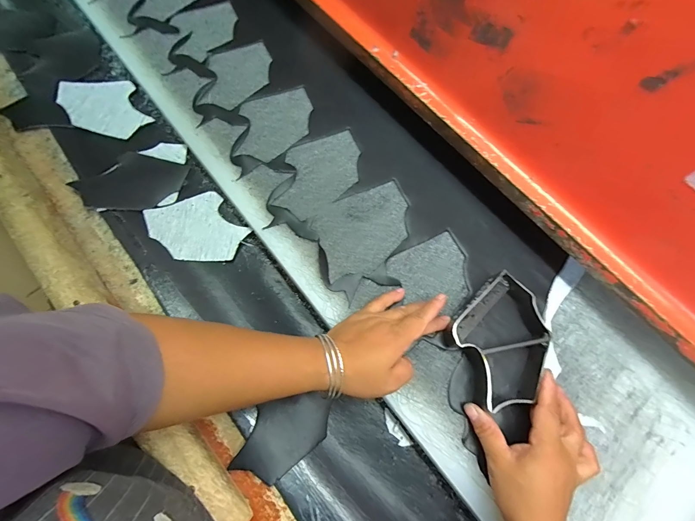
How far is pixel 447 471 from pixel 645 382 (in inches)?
10.35

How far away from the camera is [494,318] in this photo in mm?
396

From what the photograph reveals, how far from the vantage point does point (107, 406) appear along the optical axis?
192 millimetres

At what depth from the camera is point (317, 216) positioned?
423 mm

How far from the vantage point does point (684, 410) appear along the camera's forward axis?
1.226 ft

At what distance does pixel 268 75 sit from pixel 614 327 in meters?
0.591

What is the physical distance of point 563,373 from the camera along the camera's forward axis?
0.381m

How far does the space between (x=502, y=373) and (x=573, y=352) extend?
93mm

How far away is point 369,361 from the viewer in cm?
31.5

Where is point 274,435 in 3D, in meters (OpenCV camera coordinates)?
(-0.080, 0.193, 0.355)

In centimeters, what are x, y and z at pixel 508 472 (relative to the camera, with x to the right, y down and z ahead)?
(15.2, 20.0, 30.4)

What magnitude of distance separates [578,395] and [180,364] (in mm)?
422

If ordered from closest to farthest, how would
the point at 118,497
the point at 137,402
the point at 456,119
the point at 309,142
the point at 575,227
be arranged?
1. the point at 118,497
2. the point at 137,402
3. the point at 575,227
4. the point at 456,119
5. the point at 309,142

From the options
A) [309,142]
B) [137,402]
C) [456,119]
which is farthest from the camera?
[309,142]

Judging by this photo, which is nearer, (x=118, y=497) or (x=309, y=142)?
(x=118, y=497)

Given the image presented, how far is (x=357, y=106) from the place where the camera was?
494 millimetres

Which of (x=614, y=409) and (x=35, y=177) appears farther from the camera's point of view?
(x=35, y=177)

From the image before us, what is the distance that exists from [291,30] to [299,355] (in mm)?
489

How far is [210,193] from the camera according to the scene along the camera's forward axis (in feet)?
1.482

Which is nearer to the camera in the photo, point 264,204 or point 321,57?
point 264,204

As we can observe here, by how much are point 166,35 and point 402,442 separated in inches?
26.25

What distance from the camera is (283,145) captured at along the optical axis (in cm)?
45.4

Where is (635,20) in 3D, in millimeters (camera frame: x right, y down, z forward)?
(206, -172, 230)
